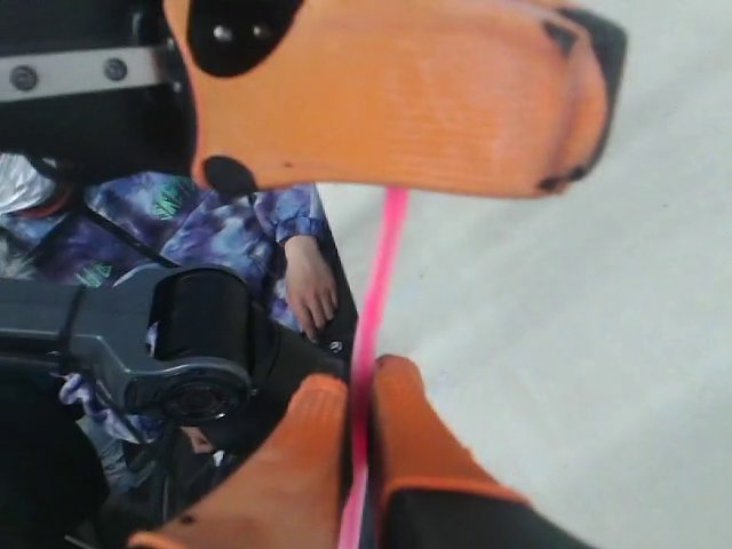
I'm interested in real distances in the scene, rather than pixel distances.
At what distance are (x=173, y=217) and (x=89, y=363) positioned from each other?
916 mm

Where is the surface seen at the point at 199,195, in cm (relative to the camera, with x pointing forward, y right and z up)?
(128.2, -37.4, 12.8)

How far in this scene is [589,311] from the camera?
1.286ft

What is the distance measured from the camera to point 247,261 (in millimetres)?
1225

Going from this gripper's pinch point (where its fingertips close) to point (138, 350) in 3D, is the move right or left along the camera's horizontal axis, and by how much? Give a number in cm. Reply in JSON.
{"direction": "left", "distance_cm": 14.9}

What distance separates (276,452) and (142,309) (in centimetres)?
35.8

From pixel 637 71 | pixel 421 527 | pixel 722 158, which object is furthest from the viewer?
pixel 637 71

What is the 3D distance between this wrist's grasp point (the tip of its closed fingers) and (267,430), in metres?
0.341

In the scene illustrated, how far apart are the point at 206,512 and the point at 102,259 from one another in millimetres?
1249

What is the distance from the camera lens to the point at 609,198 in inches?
17.32

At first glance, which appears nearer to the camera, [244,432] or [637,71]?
[244,432]

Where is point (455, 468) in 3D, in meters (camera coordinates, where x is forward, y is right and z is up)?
(0.077, 0.012, -0.029)

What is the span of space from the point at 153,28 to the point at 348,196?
58.6 cm

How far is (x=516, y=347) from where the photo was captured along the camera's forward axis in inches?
16.27

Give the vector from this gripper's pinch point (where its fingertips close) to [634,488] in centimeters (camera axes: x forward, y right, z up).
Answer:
(19.0, 14.8, -9.8)

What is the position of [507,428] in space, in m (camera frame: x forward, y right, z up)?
(0.380, 0.096, -0.119)

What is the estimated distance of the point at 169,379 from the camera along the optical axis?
36.7 cm

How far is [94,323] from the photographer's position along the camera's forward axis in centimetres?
38.4

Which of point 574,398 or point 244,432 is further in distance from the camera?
point 244,432

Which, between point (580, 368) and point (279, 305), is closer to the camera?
point (580, 368)

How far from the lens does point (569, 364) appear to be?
1.243 feet

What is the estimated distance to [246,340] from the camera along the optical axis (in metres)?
0.417

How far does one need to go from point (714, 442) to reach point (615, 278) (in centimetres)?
12.6

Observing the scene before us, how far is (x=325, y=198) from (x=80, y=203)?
0.676m

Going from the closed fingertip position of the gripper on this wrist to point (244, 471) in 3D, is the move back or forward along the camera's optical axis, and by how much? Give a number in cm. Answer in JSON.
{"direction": "back", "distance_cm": 4.5}

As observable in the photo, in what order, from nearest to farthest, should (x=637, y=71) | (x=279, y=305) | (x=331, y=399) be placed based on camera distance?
(x=331, y=399), (x=637, y=71), (x=279, y=305)

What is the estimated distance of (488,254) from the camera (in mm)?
487
